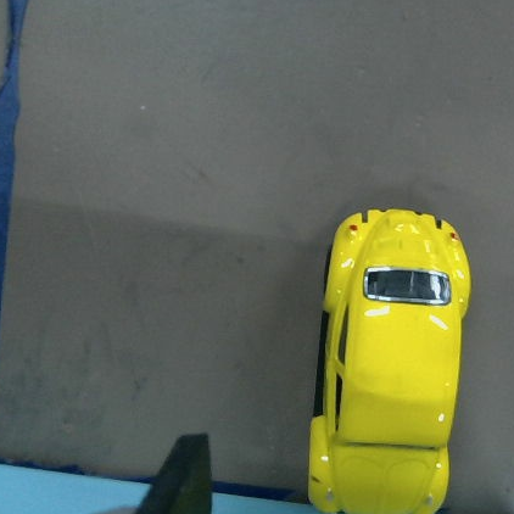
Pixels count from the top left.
What horizontal-and-vertical displacement aligns the gripper with the car? (in cm) 1 centimetre to the right; 5 centimetres up
What's the distance from my viewpoint to the car? (in cm) 17 centimetres
